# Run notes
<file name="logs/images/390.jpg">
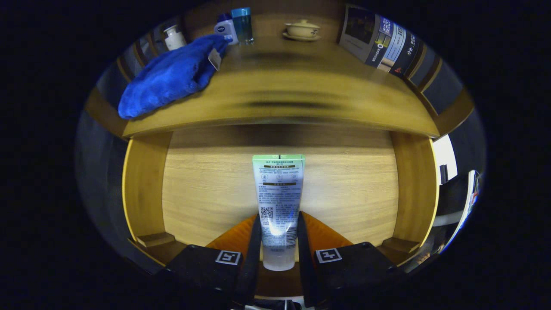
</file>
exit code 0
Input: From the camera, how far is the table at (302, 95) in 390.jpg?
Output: 0.143 m
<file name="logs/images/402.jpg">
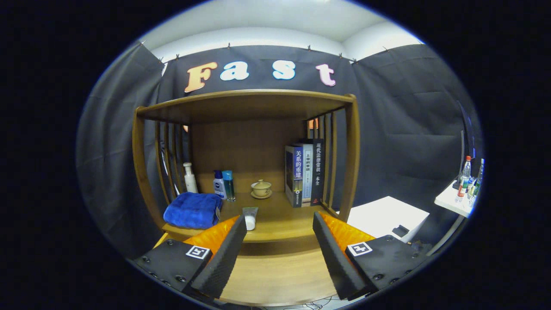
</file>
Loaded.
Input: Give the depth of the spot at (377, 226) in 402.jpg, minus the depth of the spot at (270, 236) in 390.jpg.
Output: 0.368 m
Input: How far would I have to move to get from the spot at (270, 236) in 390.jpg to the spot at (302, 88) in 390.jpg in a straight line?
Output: 0.190 m
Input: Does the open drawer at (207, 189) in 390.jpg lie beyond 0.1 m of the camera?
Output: yes
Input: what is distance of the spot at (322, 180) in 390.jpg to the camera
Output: 0.231 m
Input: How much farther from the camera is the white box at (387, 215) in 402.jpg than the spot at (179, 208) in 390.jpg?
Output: 0.347 m
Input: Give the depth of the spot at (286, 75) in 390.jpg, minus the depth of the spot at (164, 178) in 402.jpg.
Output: -0.217 m
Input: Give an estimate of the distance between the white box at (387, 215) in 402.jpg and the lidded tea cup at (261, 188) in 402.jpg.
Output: 0.719 m
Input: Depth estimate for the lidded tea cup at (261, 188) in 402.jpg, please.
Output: 0.584 m
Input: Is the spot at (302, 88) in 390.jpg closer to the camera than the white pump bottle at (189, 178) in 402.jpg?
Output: yes
